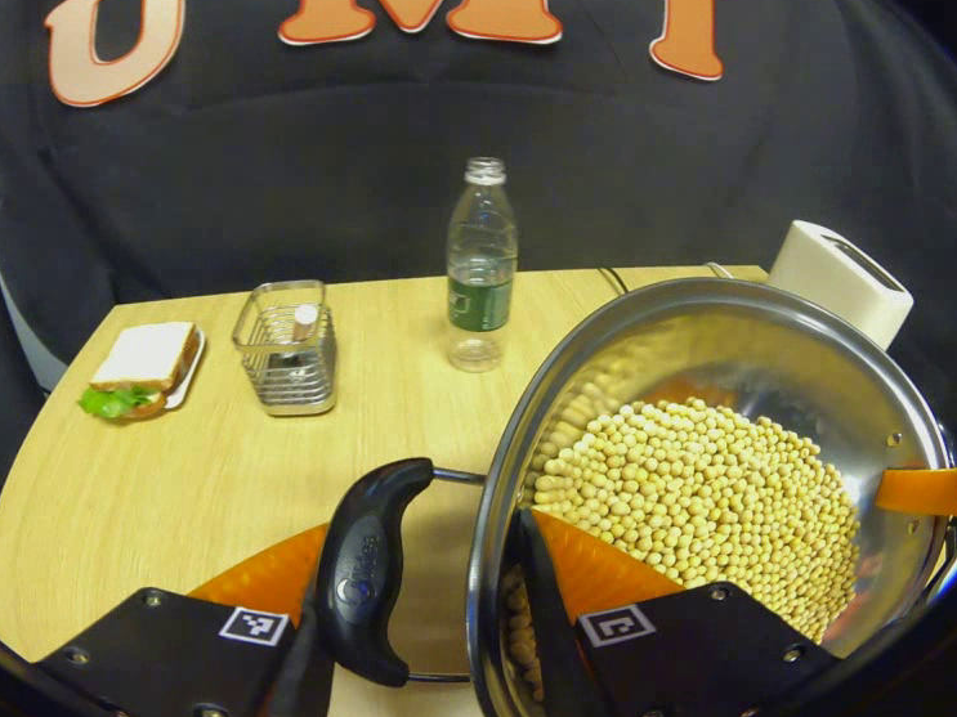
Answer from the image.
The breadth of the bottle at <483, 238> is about 2 in.
